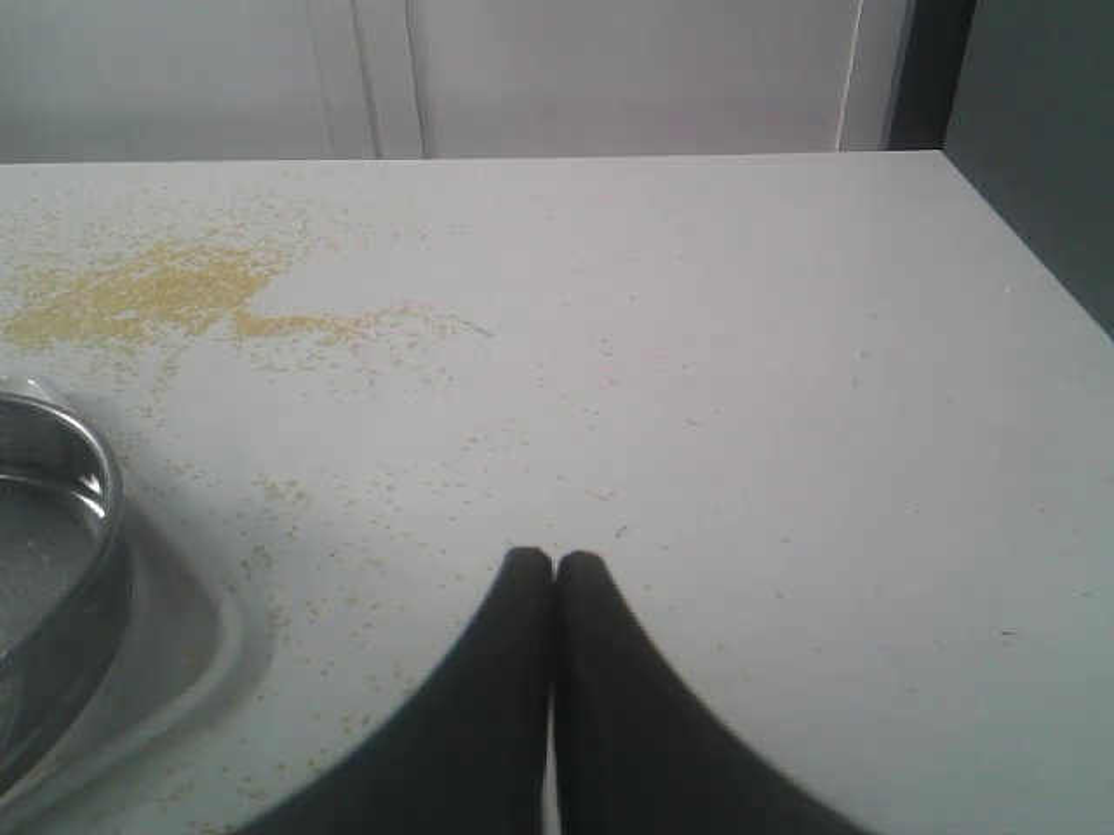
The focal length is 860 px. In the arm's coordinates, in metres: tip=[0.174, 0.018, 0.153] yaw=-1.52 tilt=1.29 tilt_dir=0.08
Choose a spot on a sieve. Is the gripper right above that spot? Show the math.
Sieve: pixel (53, 524)
Where the gripper would land: below the picture
Error right in the picture ≈ -0.220 m
Error up in the picture ≈ 0.176 m
Picture right, in the arm's axes = (cos(yaw), sin(yaw)) = (cos(-1.52), sin(-1.52)) = (0.051, -0.999)
Picture up, in the arm's axes = (-sin(yaw), cos(yaw)) = (0.999, 0.051)
Move = error right × picture right + error up × picture up = -0.220 × (0.051, -0.999) + 0.176 × (0.999, 0.051) = (0.165, 0.229) m
Target = tip + move = (0.174, 0.018) + (0.165, 0.229) = (0.339, 0.247) m
Length of the move = √(0.165² + 0.229²) = 0.282 m
Lined up (within 0.02 m)? 0.282 ≥ 0.02, so no
